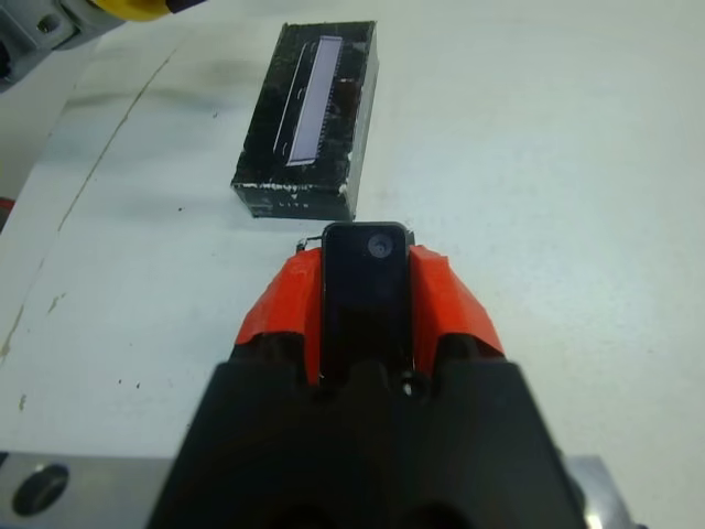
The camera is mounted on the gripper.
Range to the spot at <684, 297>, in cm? 13.1
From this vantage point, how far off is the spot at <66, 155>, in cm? 20.5
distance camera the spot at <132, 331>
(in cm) 15.4
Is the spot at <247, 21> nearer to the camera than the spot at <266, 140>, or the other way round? spot at <266, 140>
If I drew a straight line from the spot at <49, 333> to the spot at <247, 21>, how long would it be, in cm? 24.0
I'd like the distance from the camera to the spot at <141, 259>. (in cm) 16.9
